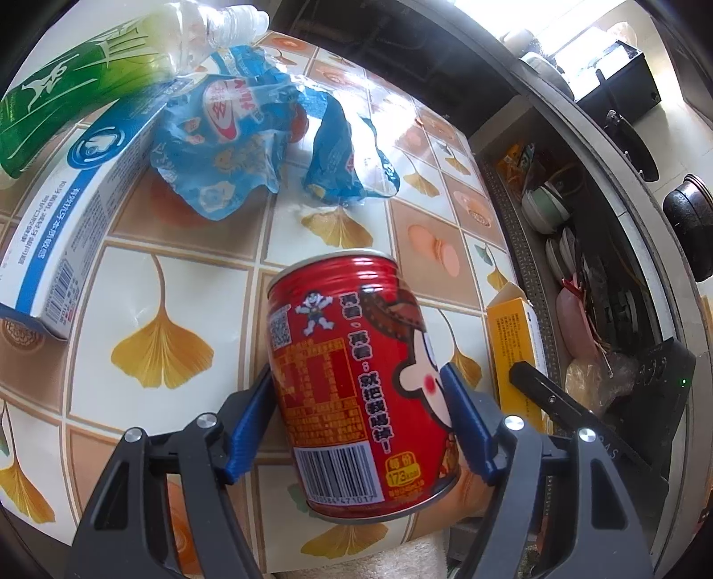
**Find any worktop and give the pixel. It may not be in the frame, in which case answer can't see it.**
178,285

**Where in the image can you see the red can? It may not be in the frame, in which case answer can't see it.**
357,383

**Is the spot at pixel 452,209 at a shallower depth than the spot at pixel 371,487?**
No.

